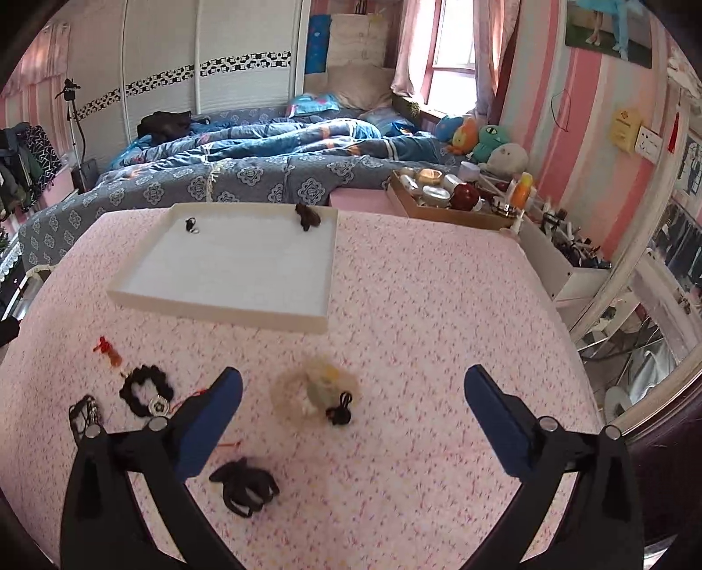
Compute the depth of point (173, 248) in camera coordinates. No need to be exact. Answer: 38cm
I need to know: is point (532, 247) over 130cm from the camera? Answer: nope
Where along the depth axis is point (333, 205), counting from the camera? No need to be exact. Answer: 70cm
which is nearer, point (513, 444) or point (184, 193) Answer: point (513, 444)
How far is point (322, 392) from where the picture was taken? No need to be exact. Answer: 23cm
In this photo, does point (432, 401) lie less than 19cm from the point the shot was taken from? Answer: nope
